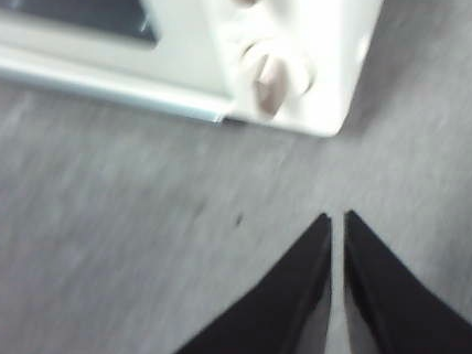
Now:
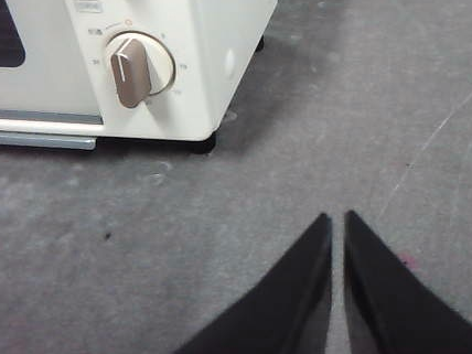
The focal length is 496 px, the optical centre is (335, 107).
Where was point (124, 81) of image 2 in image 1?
[263, 100]
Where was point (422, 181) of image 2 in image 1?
out of view
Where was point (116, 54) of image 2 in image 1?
[258, 80]
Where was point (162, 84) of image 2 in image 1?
[298, 91]
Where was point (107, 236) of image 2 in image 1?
[238, 221]
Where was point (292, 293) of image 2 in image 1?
on the gripper
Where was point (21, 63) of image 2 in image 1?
[155, 43]
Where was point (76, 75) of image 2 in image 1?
[209, 65]
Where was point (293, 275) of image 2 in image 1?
on the gripper
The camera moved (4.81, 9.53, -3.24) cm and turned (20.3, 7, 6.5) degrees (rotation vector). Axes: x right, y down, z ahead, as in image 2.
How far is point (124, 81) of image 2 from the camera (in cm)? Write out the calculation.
Match in image 1: (263, 100)
Lens distortion: small
With the camera's turn undone = (263, 100) rotated by (-20.3, -7, -6.5) degrees = (203, 298)
Parallax in y = 298 - 81 = 217 px
Pixels from centre = 298 - 107 = 191 px
Depth = (focal length * move down - pixels from centre * move ahead) / parallax = (496 * 9.53 - 191 * (-3.24)) / 217 = (4726.88 - (-618.84)) / 217 = 5345.72 / 217 = 24.6 cm
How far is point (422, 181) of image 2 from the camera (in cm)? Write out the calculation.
Match in image 1: out of view, so can't triangulate
Depth by eye ≈ 30.2 cm
